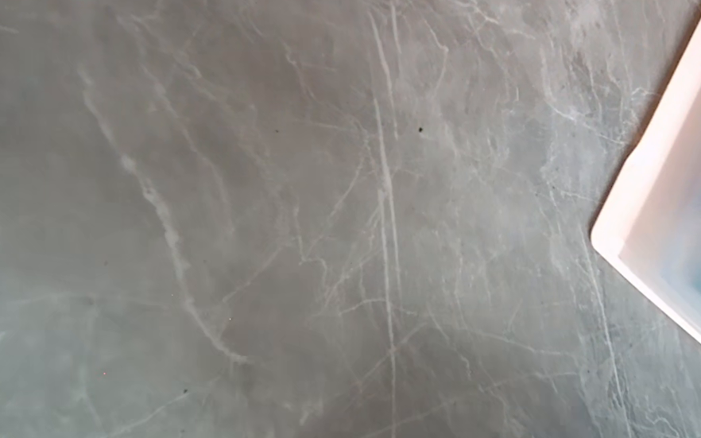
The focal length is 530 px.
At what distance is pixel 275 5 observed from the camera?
15.8cm

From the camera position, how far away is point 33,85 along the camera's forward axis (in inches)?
5.63

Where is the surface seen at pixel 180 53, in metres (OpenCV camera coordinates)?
(-0.044, -0.042, 0.152)

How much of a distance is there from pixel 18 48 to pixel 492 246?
0.478ft

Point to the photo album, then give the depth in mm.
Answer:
(680, 148), 210 mm

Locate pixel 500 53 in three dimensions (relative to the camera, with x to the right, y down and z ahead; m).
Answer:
(0.054, -0.056, 0.182)

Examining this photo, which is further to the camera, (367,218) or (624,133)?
(624,133)

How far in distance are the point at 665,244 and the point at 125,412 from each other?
0.202m

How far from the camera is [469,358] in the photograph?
0.611 feet

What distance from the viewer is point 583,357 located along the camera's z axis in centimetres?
20.3

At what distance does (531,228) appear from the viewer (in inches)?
7.53

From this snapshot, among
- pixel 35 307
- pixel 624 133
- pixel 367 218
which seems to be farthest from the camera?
pixel 624 133

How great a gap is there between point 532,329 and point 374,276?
0.067 m

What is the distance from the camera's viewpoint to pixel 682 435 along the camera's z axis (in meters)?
0.224

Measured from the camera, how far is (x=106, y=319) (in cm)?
15.2

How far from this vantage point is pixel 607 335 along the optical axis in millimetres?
206

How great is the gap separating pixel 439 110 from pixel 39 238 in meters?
0.116

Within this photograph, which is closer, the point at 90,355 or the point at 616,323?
the point at 90,355
